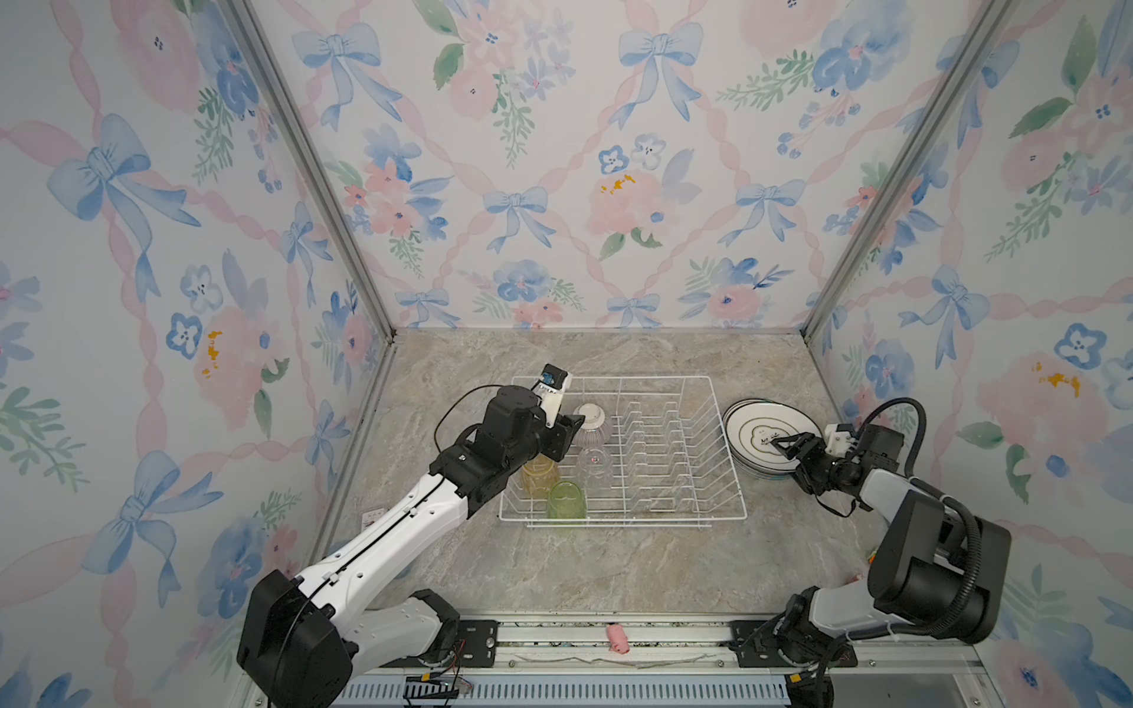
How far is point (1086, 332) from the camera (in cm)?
58.2
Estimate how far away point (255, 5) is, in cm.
71.2
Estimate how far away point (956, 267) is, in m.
0.793
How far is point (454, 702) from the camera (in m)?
0.704
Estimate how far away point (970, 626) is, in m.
0.431
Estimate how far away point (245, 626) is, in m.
0.418
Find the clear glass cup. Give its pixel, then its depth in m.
(594, 464), 0.854 m
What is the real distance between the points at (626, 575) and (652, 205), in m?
0.777
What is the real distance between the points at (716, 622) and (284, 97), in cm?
121.4
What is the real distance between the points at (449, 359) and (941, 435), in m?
1.087
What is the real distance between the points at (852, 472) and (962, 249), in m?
0.463
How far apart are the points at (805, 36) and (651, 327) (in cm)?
69.4
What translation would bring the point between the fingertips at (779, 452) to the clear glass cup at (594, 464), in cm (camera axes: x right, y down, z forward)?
-39.2, 1.0, -7.2
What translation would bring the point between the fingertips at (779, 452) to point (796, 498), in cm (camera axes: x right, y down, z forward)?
3.8, 9.7, 0.1
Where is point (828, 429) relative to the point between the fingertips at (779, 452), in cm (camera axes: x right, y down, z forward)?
7.9, -5.5, -4.4
